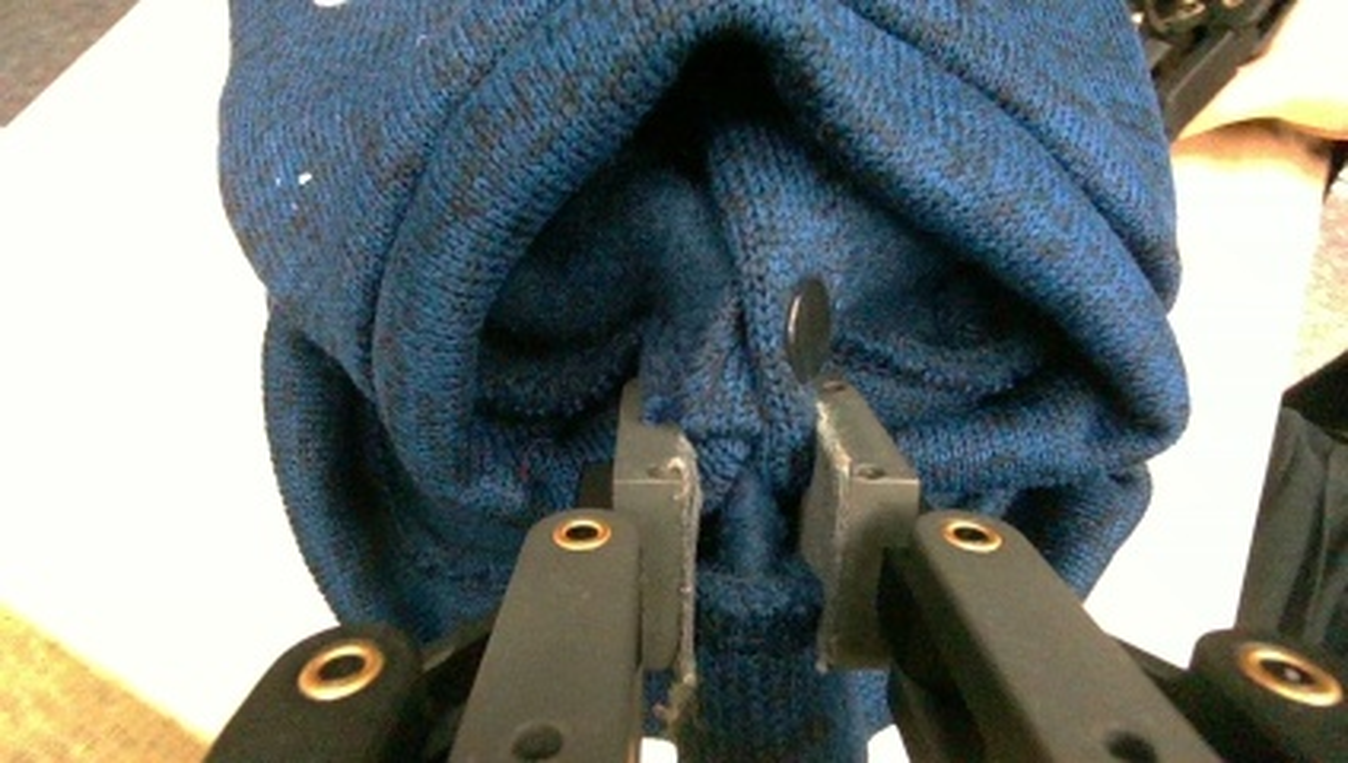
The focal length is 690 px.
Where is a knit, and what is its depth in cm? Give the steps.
Pixel: (748, 478)
Opposite edges: (265, 381), (1184, 381)
Size in the image = 1184 - 265 = 919 px
Physical size: about 12.7 cm
Distance = focal length * physical size / size in the image = 690 * 12.7 / 919 = 9.5 cm
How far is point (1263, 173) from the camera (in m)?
0.341
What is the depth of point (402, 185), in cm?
7.7
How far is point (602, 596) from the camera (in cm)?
6.2
